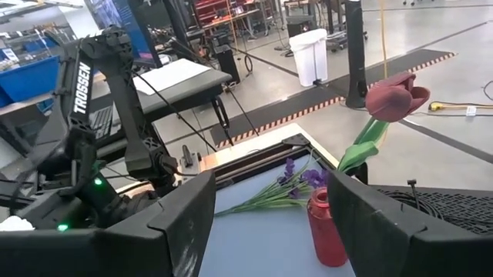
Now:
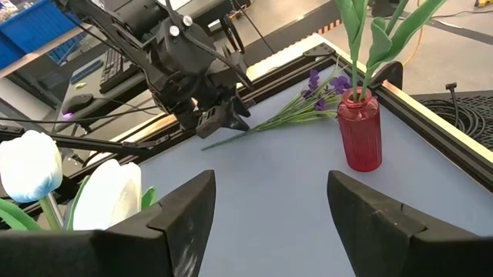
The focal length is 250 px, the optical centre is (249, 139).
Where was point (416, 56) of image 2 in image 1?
[384, 145]
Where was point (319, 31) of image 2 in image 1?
[299, 113]
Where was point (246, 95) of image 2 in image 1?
[226, 174]
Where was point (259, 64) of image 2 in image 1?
[241, 144]
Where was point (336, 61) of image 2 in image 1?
[310, 152]
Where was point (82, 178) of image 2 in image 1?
hidden
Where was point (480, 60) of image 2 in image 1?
[437, 155]
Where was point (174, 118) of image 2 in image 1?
[151, 188]
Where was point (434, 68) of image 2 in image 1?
[400, 157]
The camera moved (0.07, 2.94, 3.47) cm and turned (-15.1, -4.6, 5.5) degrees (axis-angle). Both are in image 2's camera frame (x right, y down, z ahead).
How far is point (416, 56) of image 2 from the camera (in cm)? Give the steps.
In image 1: (384, 145)
Lens distortion: small
Without the rotation = (384, 145) rotated by (15.1, 4.6, -5.5) degrees = (414, 61)
Parallax in y = 61 − 56 = 5 px, too small to triangulate
Depth ≈ 160.4 cm
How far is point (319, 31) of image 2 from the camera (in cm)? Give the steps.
In image 1: (299, 113)
Lens distortion: small
Without the rotation = (299, 113) rotated by (15.1, 4.6, -5.5) degrees = (318, 35)
Parallax in y = 35 − 31 = 4 px, too small to triangulate
Depth ≈ 224.8 cm
